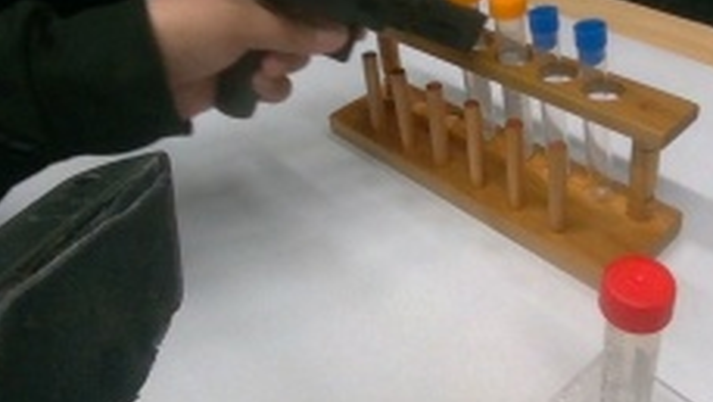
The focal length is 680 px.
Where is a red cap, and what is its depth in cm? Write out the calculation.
Location: (639, 288)
Edges: (636, 257), (636, 331)
Apparent size = 331 − 257 = 74 px
Actual size ≈ 2.1 cm
Distance = focal length × actual size / apparent size = 680 × 2.1 / 74 = 19.3 cm
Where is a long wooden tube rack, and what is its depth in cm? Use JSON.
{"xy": [577, 216], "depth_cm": 37.9}
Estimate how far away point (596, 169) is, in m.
0.39
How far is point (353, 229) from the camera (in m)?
0.41
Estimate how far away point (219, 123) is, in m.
0.52
